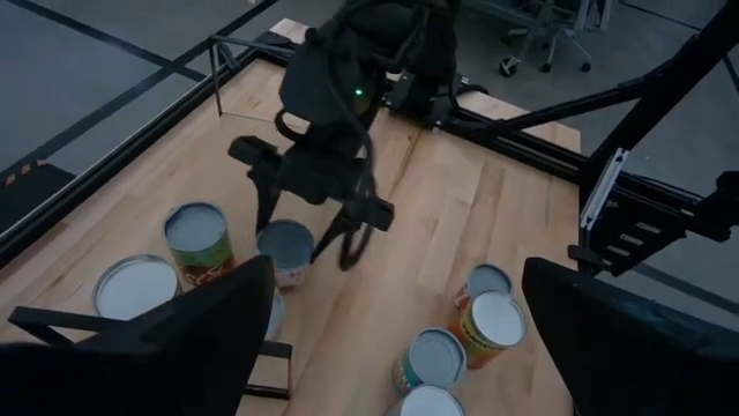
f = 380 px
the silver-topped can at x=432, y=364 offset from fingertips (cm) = right: 5.4, then down: 23.7, then forward: 22.6
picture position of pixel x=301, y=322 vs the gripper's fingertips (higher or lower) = lower
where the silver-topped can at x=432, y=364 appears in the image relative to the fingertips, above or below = below
